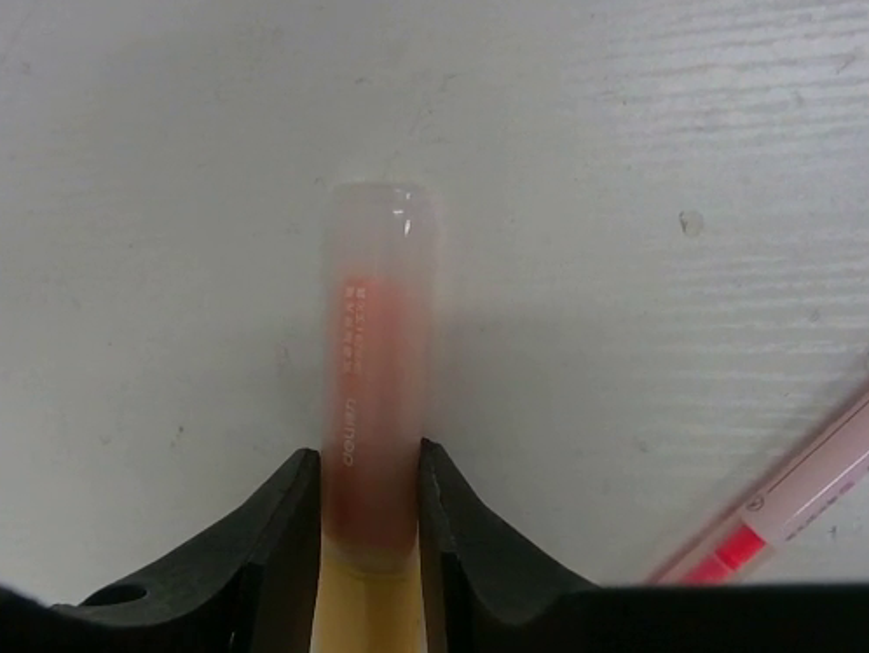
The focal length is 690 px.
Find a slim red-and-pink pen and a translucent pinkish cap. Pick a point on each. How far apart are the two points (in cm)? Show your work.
Slim red-and-pink pen: at (838, 463), depth ~ 13.3 cm
Translucent pinkish cap: at (379, 350), depth ~ 14.8 cm
Offset in the image plane ~ 9.3 cm
Depth offset = 14.8 - 13.3 = 1.5 cm
Straight-line distance = sqrt(offset in the image plane**2 + depth offset**2) = sqrt(9.3**2 + 1.5**2) = 9.4 cm
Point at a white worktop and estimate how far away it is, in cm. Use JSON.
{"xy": [61, 212], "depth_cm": 17.0}
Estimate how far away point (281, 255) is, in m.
0.157
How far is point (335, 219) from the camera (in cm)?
15.2
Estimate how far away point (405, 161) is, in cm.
14.6
